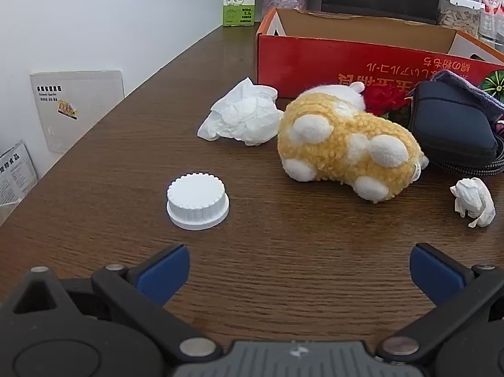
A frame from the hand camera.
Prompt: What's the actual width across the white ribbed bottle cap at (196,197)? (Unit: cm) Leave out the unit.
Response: 3.9

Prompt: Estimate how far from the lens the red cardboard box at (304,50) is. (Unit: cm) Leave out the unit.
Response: 35.4

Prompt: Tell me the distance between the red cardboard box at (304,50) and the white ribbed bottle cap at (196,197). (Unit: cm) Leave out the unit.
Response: 21.1

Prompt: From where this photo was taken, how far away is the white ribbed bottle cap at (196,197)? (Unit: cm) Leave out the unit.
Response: 21.2

